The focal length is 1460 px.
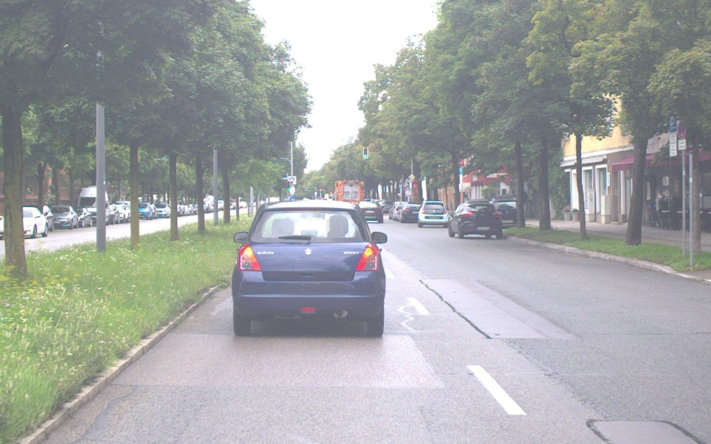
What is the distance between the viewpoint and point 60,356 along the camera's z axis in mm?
10475

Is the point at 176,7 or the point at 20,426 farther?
the point at 176,7

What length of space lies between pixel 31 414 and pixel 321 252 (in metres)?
6.90

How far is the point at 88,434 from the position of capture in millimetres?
9293

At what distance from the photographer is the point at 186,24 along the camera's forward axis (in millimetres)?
18762

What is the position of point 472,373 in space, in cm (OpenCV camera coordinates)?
(102, 130, 1267)

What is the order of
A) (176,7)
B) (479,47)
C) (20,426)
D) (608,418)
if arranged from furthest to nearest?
(479,47) > (176,7) > (608,418) > (20,426)

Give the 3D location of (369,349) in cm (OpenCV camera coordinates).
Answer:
(14, 128, 1475)

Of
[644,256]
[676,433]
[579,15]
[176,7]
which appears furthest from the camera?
[579,15]

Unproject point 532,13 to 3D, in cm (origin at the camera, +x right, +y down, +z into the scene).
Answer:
(564, -661, 4665)

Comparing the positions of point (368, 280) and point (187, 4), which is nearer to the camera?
point (368, 280)

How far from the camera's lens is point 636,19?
127ft

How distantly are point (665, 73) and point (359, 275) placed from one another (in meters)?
19.4

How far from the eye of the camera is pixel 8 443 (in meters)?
7.93

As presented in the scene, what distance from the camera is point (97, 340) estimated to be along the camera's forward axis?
435 inches

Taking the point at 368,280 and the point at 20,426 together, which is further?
the point at 368,280

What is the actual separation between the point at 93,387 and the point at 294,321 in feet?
20.1

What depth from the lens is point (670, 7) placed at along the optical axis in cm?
3243

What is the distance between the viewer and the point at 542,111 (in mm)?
46454

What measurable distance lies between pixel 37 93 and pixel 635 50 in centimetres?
1536

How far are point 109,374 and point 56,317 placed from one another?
178 centimetres

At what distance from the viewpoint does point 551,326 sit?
17750mm

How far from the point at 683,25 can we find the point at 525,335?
59.8 feet
